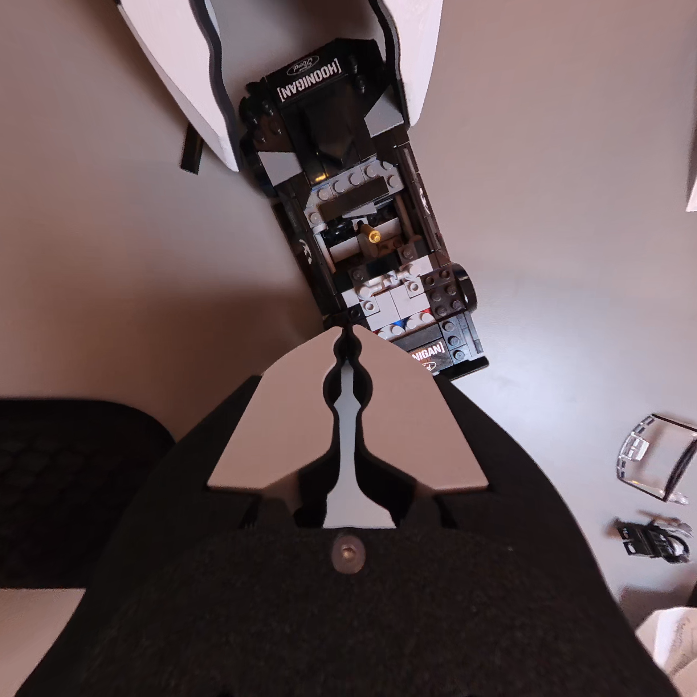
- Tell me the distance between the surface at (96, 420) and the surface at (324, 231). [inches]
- roughly 6.8 inches
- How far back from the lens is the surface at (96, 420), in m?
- roughly 0.174 metres
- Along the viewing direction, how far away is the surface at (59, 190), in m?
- roughly 0.160 metres
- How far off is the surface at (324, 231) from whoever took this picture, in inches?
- roughly 5.7 inches
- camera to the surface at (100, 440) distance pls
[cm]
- roughly 17.1 centimetres
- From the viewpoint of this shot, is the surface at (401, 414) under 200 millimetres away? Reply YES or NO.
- YES
